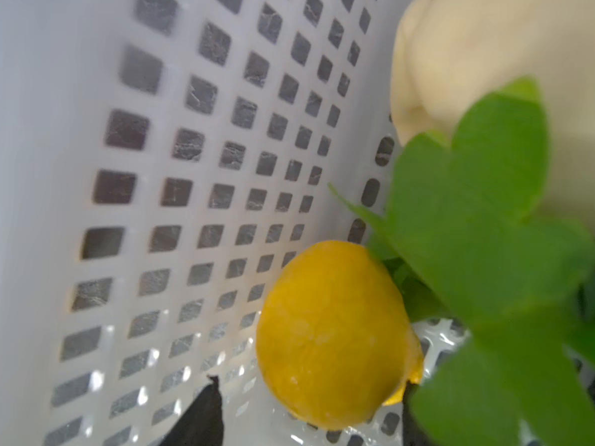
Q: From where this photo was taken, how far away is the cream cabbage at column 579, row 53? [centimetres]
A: about 5.5 cm
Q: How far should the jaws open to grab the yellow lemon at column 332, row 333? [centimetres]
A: about 4.7 cm
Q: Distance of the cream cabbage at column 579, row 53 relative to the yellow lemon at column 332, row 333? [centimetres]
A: about 7.4 cm
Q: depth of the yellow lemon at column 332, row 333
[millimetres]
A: about 88 mm
